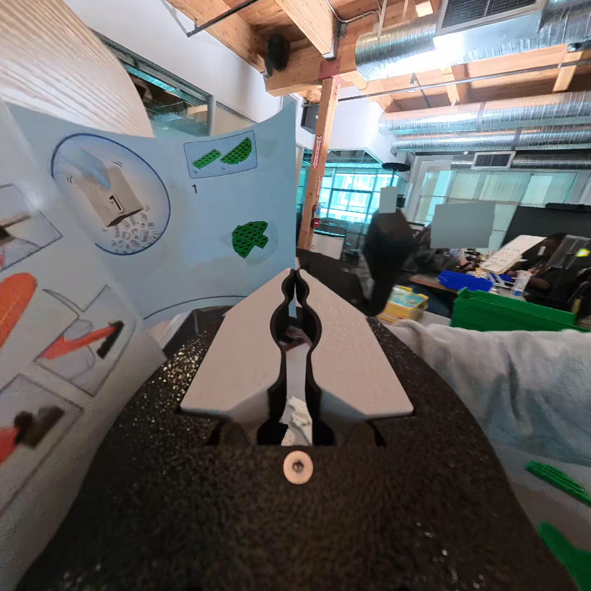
Is the surface at (71, 112) farther from the camera than the surface at (434, 347)? (yes/no) no
Is the surface at (267, 9) farther from the camera than the surface at (129, 396)? (yes/no) yes
Is the surface at (289, 9) farther from the camera than the surface at (363, 129)? (yes/no) no
